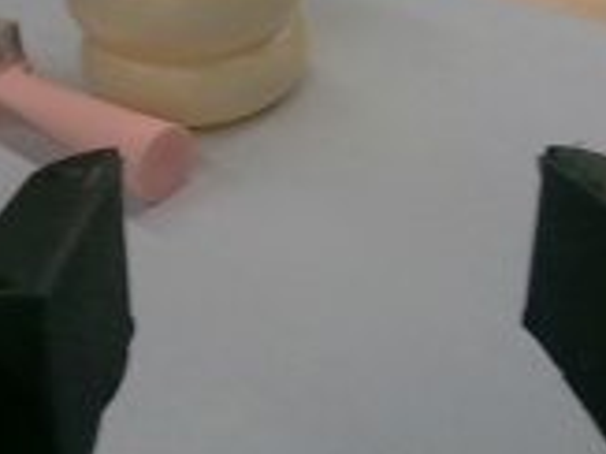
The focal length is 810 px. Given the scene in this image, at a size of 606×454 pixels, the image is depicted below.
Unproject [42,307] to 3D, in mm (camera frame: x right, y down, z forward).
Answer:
(-24, 7, 75)

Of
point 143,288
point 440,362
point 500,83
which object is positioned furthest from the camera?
point 500,83

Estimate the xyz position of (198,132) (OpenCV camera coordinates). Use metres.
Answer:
(-0.045, -0.041, 0.345)

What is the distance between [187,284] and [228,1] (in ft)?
0.37

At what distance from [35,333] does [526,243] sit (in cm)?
23.0

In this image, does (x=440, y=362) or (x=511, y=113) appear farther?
(x=511, y=113)

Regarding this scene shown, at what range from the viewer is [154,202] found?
30.6cm

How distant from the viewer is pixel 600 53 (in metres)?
0.38

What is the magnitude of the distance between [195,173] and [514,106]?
5.54 inches

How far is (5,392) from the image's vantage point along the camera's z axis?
0.252 feet

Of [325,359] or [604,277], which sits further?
[325,359]

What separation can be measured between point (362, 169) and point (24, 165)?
139mm

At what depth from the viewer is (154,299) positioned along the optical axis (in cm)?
26.7

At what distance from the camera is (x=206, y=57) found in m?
0.32

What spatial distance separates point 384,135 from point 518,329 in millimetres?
115

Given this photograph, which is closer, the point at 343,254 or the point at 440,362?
the point at 440,362

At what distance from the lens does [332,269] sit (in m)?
0.28

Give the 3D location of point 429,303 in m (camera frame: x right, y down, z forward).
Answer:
(0.040, 0.024, 0.261)

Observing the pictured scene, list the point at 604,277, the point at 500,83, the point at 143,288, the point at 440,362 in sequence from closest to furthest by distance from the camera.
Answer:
the point at 604,277 < the point at 440,362 < the point at 143,288 < the point at 500,83

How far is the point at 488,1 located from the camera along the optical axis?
433 mm

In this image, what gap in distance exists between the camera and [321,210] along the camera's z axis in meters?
0.30

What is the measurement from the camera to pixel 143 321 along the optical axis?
0.851ft

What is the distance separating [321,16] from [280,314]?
21.6 centimetres
